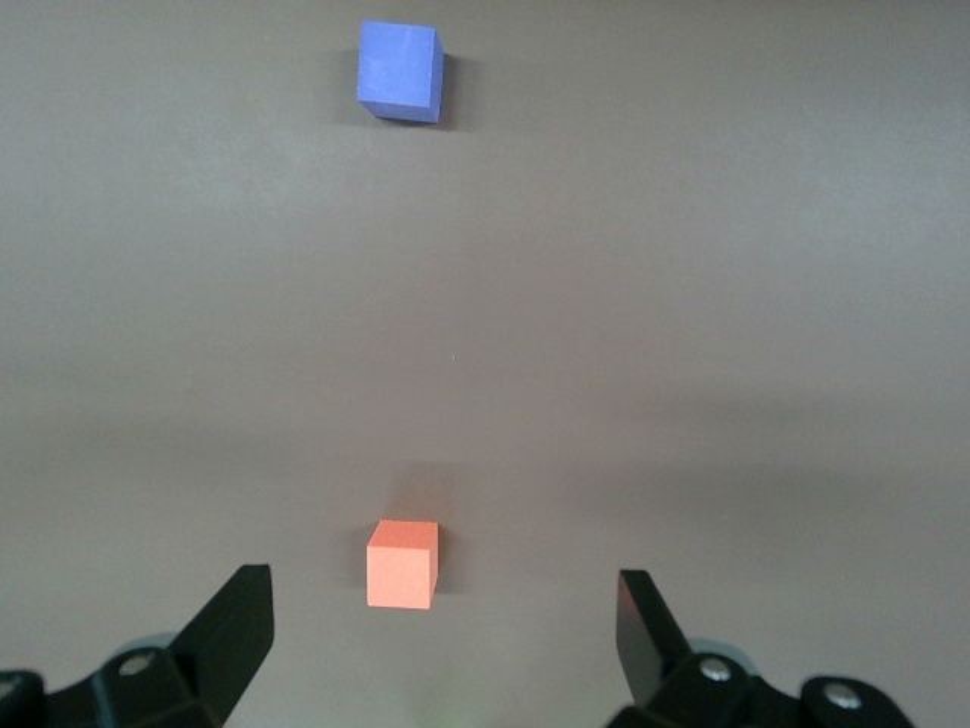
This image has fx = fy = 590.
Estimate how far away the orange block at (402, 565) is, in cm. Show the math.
Physical size ≈ 8.3 cm
Endpoints: (402, 520), (402, 608)
Size in the image = 608 - 520 = 88 px
Distance from the camera = focal length × physical size / size in the image = 590 × 8.3 / 88 = 55.6 cm
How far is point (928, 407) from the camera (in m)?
0.561
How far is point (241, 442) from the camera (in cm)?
59.0
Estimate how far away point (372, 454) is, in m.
0.589
